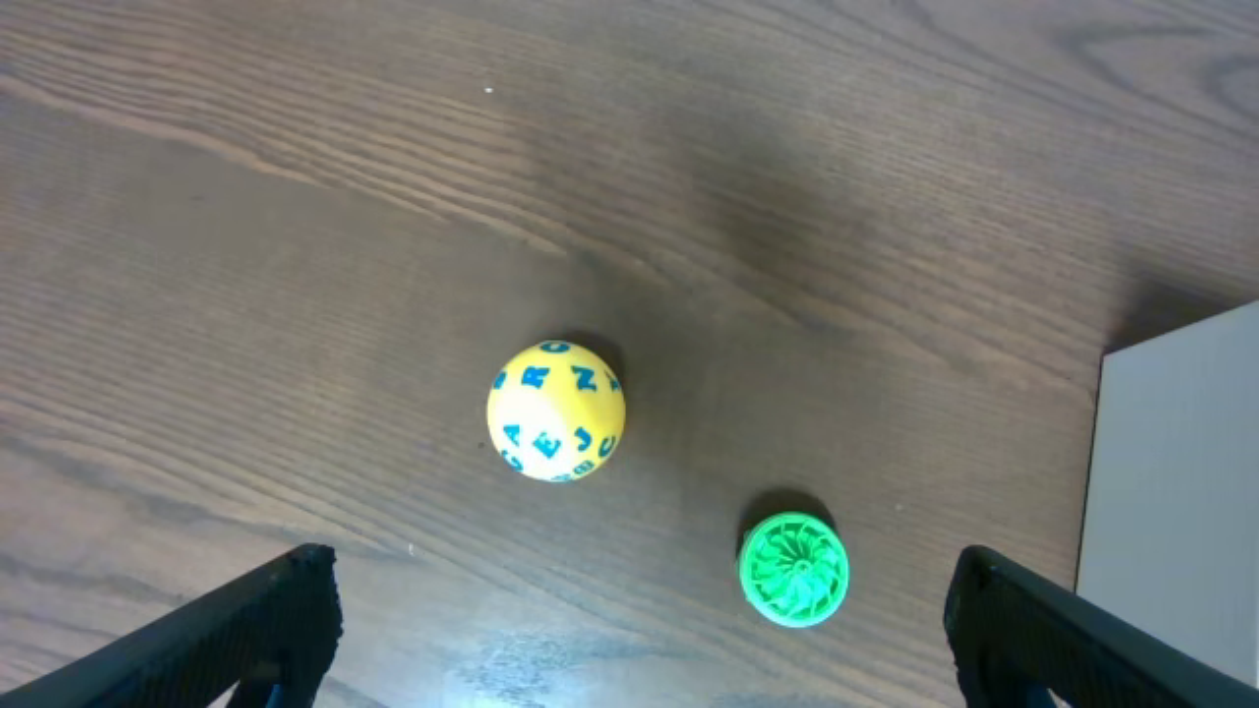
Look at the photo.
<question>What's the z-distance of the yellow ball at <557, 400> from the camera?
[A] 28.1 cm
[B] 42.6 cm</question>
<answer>[A]</answer>
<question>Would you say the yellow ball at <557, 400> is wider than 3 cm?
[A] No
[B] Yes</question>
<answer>[B]</answer>
